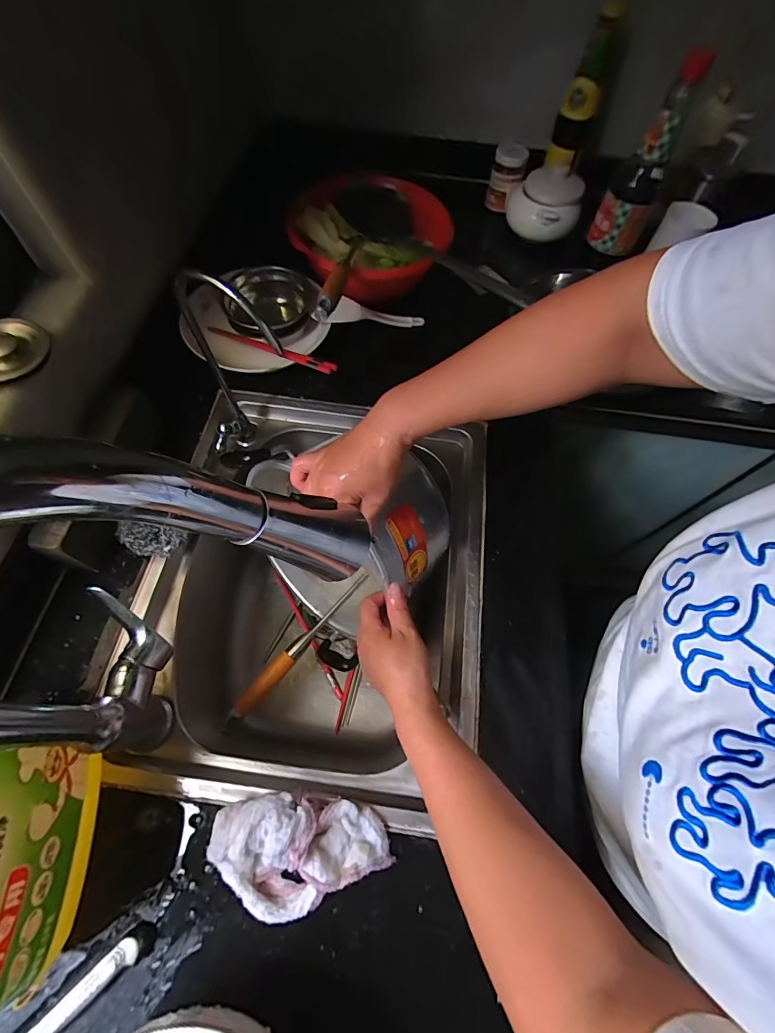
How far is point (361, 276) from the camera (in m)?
0.634
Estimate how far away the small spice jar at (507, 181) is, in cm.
77.5
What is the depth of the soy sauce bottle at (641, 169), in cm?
63.4
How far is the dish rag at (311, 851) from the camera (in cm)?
35.9
